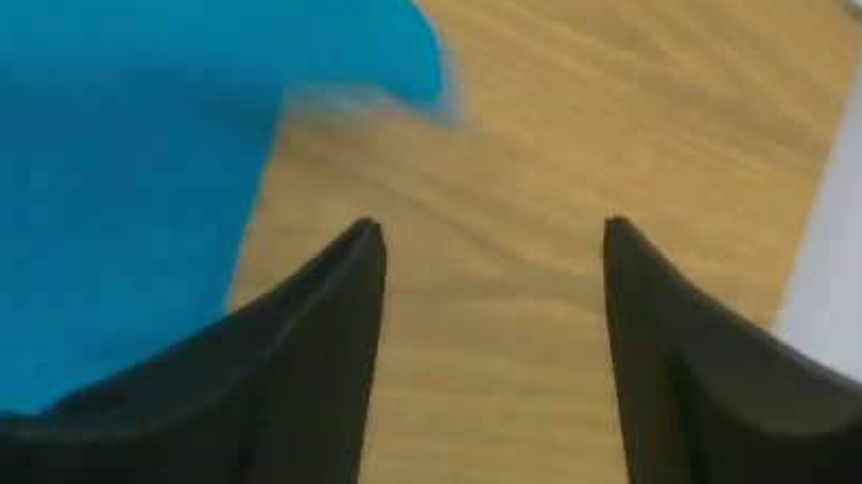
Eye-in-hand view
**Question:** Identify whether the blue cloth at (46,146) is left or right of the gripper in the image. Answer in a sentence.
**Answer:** Pretty sure it's left.

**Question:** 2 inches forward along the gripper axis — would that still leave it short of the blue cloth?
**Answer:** No.

